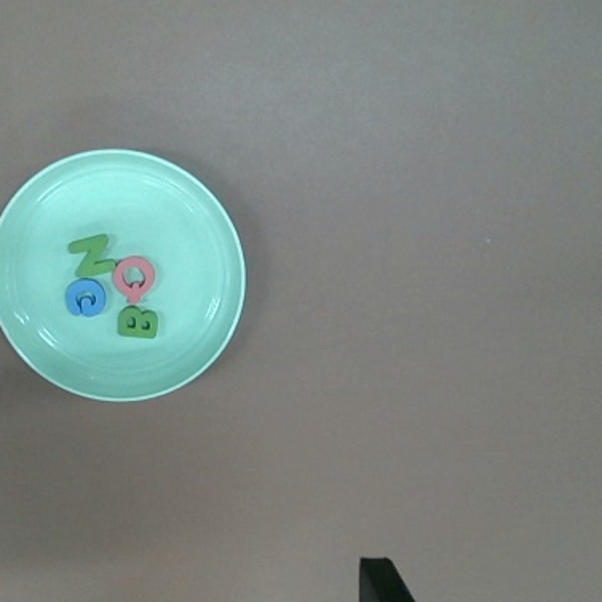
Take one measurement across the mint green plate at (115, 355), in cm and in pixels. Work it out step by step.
Real span ≈ 19.8 cm
Edges: (116, 150), (116, 400)
Span in pixels = 400 − 150 = 250 px
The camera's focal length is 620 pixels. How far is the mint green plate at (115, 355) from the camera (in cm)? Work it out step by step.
Depth = focal length × real span / span in pixels = 620 × 19.8 / 250 = 49.1 cm
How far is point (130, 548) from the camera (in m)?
0.579
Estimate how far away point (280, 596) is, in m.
0.602
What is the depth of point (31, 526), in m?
0.568
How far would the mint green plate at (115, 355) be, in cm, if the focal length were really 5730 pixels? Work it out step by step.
Depth = focal length × real span / span in pixels = 5730 × 19.8 / 250 = 453.8 cm
